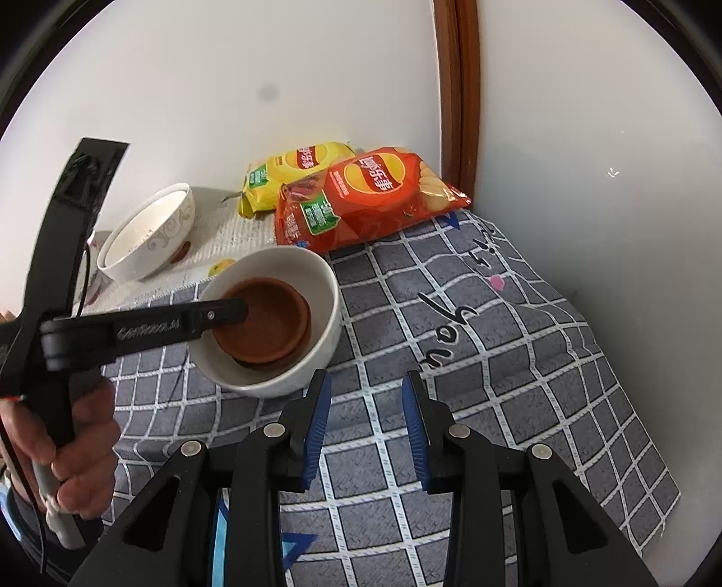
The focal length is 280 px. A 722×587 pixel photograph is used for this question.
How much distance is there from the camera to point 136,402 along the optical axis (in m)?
0.210

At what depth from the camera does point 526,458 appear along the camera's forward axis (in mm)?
60

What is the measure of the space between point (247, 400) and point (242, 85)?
43.7 centimetres

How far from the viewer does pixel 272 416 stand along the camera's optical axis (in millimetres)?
178

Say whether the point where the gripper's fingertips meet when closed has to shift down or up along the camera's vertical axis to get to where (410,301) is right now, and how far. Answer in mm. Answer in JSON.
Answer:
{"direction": "up", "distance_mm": 42}

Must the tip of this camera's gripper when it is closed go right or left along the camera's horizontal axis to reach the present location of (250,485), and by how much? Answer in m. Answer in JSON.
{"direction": "left", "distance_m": 0.029}

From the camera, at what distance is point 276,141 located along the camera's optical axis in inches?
15.20

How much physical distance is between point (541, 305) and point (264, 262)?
0.854 feet

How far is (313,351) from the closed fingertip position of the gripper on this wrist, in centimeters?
4.7

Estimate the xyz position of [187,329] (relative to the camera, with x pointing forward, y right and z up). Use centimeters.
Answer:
(10.9, -8.2, -1.0)

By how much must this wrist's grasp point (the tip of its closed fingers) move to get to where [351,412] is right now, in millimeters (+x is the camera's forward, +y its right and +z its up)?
(46, -11, -33)

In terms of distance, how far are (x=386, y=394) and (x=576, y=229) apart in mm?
307

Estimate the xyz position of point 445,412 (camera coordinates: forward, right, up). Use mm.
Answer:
(86, 26, -35)

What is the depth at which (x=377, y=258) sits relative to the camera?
10.97 inches

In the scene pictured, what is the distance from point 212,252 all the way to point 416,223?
267 mm

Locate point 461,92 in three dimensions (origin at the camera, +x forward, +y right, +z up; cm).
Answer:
(34.1, 15.9, 35.9)

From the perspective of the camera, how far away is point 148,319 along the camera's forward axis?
0.089 meters

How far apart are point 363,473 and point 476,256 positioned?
22.7 cm

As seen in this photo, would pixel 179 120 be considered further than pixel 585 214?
Yes

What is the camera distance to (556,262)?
32.6 centimetres

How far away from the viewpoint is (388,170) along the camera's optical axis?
0.264 meters

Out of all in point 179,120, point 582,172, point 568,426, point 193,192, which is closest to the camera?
point 568,426

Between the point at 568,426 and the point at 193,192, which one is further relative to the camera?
the point at 193,192

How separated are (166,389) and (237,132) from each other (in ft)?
1.286

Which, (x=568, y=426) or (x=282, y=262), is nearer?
(x=568, y=426)

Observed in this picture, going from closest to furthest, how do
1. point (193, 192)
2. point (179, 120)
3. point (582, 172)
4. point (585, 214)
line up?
point (582, 172)
point (585, 214)
point (179, 120)
point (193, 192)

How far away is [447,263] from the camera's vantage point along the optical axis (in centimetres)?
25.5
